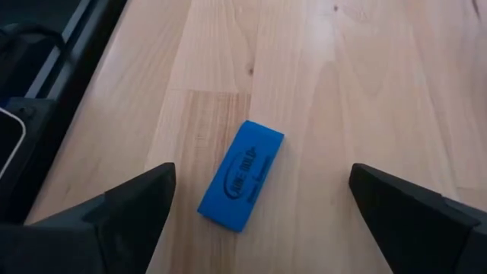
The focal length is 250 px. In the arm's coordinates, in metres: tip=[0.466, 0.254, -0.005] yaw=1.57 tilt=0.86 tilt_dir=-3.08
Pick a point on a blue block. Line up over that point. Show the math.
Blue block: at (241, 175)
Where the gripper would land: (266, 178)
Offset right in the picture ~ -0.010 m
Offset up in the picture ~ -0.001 m
Picture right, in the arm's axes = (cos(yaw), sin(yaw)) = (cos(1.57), sin(1.57)) = (0.001, 1.000)
Picture up, in the arm's axes = (-sin(yaw), cos(yaw)) = (-1.000, 0.001)
Move = offset right * picture right + offset up * picture up = -0.010 * (0.001, 1.000) + (-0.001) * (-1.000, 0.001) = (0.001, -0.010) m
Goal = tip + move = (0.466, 0.254) + (0.001, -0.010) = (0.467, 0.244) m
Distance to move = sqrt(0.001**2 + (-0.010)**2) = 0.010 m
Lined up already (within 0.02 m)? 0.010 < 0.02, so yes
